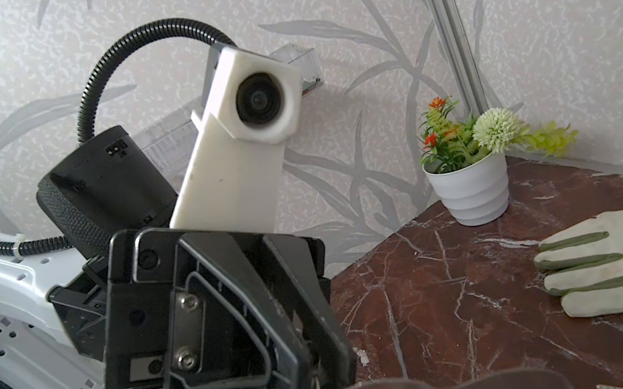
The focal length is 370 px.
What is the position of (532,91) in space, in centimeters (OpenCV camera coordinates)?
(40.6, -17.4, 68.5)

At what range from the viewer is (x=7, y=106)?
0.603m

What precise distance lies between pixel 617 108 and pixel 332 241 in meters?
0.534

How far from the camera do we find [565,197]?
58.2 centimetres

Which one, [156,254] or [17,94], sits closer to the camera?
[156,254]

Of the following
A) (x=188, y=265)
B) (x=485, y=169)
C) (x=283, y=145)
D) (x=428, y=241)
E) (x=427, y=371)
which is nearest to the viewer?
(x=188, y=265)

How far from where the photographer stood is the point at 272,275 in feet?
0.502

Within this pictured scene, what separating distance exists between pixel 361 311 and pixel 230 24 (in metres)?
0.515

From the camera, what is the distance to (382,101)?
773 millimetres

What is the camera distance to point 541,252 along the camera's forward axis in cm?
48.9

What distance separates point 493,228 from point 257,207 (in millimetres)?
547

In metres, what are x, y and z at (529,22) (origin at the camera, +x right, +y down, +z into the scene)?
(0.359, -0.262, 0.622)

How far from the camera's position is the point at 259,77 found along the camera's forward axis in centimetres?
15.9

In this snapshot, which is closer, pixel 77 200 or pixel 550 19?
pixel 77 200

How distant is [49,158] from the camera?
0.634m

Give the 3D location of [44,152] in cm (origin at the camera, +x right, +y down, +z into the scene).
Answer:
(-44.8, -6.3, 63.0)

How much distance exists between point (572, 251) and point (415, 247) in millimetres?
259

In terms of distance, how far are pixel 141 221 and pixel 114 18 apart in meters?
0.539

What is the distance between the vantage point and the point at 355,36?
732 mm

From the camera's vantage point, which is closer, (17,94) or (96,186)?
(96,186)

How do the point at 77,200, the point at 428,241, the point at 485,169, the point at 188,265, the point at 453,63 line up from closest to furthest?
the point at 188,265 < the point at 77,200 < the point at 485,169 < the point at 428,241 < the point at 453,63

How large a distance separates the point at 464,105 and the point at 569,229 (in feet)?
1.303

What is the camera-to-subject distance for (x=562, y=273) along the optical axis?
0.449m
